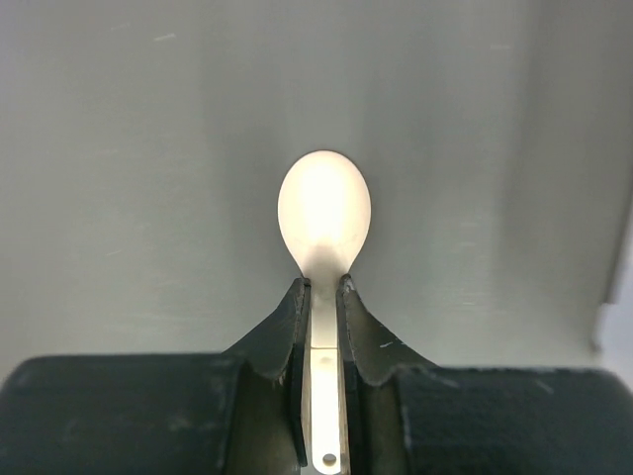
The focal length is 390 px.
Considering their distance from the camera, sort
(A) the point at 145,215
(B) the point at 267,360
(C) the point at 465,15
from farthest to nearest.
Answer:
(A) the point at 145,215
(C) the point at 465,15
(B) the point at 267,360

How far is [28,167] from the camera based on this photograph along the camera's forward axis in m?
0.138

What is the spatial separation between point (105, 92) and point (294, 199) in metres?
0.073

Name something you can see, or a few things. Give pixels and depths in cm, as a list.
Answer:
- white spoon [323, 210]: 13.7 cm

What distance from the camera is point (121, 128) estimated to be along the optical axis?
0.437 ft

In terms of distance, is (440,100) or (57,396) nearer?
(57,396)

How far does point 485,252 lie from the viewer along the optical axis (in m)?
0.145

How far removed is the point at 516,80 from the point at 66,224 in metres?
0.168

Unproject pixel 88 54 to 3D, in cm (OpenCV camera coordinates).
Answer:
(-7.7, -6.0, 12.6)

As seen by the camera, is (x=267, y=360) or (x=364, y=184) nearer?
(x=267, y=360)

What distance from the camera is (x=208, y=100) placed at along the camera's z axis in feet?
0.426

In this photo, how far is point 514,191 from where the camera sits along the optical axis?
0.451 ft

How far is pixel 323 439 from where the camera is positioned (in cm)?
15.2

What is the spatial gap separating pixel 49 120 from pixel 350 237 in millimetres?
113

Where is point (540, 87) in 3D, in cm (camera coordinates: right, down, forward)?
(7.3, -5.0, 12.7)

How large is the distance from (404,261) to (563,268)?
61 millimetres

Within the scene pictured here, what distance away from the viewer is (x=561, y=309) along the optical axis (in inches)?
5.95

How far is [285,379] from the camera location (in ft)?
0.211
